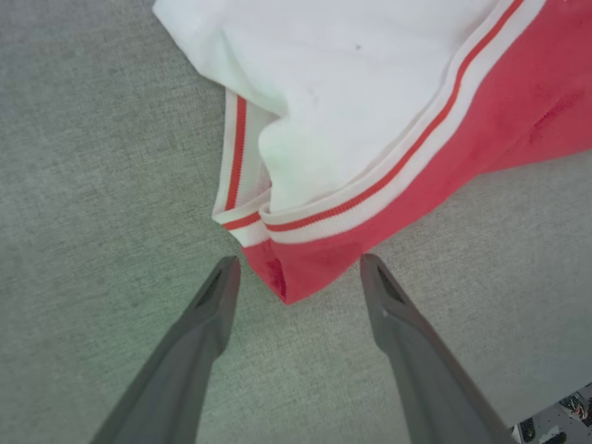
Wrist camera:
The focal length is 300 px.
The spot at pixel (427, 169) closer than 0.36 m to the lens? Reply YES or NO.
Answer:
YES
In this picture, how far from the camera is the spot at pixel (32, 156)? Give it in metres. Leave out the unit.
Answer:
0.14
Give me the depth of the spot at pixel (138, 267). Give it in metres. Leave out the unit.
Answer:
0.15
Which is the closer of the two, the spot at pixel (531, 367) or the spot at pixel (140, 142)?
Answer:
spot at pixel (140, 142)
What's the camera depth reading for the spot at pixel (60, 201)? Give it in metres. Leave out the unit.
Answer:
0.15
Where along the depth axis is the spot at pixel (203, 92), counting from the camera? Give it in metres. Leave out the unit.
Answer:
0.15
